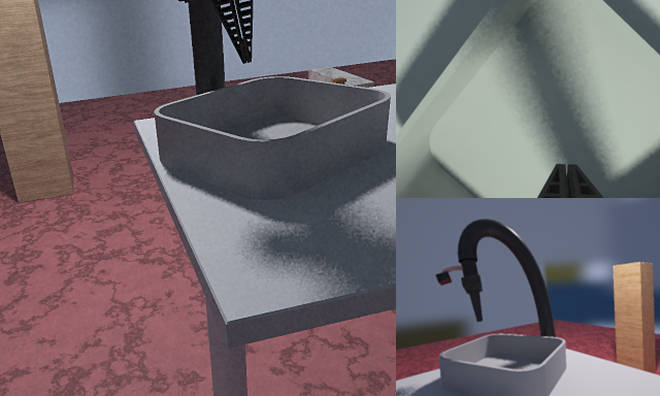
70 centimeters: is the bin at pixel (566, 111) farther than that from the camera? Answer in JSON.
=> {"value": false}
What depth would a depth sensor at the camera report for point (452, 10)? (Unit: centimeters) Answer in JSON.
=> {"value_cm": 28.9}
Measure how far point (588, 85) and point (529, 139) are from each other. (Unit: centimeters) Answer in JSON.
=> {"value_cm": 10.0}
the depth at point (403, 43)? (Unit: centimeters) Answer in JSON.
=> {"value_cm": 32.1}
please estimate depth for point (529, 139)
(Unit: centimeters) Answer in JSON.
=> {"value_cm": 31.5}
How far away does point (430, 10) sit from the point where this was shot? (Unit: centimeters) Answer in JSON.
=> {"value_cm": 29.7}
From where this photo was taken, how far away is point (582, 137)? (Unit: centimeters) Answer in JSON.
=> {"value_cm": 29.5}
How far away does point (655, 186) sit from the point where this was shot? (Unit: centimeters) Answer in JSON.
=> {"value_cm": 29.1}
